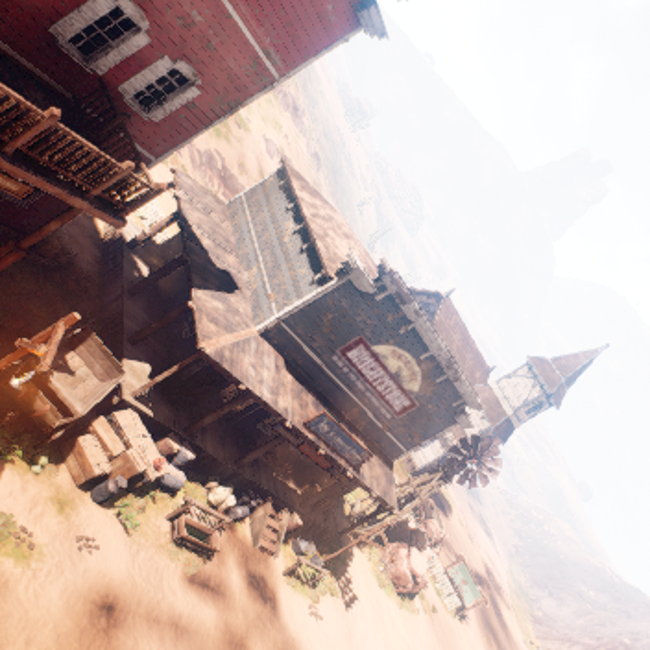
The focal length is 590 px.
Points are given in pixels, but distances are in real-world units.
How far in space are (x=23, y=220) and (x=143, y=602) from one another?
10.3 metres

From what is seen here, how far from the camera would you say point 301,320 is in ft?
63.0

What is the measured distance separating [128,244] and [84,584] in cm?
1266

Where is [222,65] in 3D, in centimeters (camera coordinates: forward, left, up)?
(1525, 232, 628)

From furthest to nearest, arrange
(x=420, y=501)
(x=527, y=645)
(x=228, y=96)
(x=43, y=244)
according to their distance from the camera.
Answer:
(x=527, y=645)
(x=420, y=501)
(x=43, y=244)
(x=228, y=96)

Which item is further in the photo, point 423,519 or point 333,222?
point 423,519

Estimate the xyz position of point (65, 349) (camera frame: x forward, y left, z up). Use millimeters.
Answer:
(16134, 6346, -689)

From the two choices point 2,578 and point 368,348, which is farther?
point 368,348

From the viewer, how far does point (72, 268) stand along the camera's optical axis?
799 inches

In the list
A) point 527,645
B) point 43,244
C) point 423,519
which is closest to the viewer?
point 43,244

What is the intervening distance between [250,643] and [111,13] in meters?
18.0

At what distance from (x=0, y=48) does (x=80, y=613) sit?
1137cm

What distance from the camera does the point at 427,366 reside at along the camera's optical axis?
22.0m

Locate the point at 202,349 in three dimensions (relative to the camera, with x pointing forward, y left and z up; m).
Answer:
(16.11, 3.04, -0.70)

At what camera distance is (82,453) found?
1510cm

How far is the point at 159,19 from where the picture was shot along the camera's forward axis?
44.3 feet

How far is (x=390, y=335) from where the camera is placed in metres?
20.5

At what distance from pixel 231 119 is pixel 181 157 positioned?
10556mm

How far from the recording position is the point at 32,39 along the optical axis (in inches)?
505

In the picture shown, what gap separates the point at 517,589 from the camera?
215 feet

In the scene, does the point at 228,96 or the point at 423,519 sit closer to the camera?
the point at 228,96

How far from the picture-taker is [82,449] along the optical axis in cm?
1512

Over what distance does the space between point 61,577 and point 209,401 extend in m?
8.76
